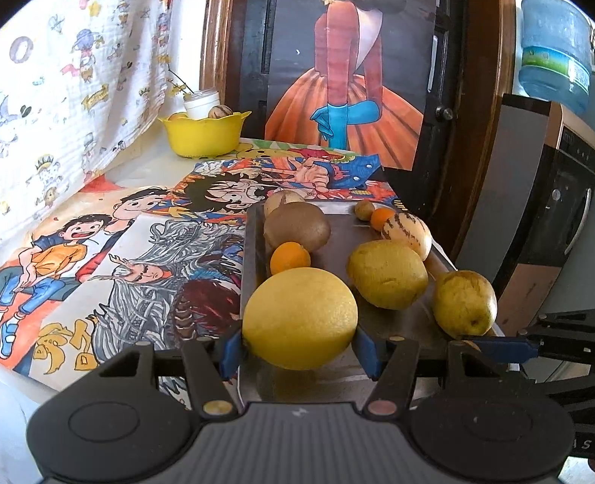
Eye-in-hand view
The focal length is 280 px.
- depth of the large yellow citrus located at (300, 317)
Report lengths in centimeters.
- 11.8 centimeters from the camera.
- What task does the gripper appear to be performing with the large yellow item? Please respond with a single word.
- Grasping
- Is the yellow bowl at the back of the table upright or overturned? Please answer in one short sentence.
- The yellow bowl is upright.
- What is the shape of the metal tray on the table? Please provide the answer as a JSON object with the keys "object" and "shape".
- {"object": "metal tray", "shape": "rectangular"}
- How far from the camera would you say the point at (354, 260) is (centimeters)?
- It's 21.7 centimeters away.
